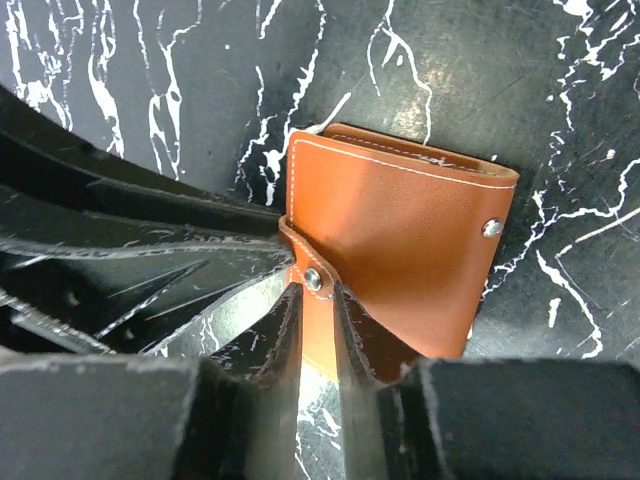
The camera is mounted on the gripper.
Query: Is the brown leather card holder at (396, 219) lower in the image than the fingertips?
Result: no
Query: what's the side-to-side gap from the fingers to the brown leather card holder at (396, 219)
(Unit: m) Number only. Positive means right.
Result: 0.026
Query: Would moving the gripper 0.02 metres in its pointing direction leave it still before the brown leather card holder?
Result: no
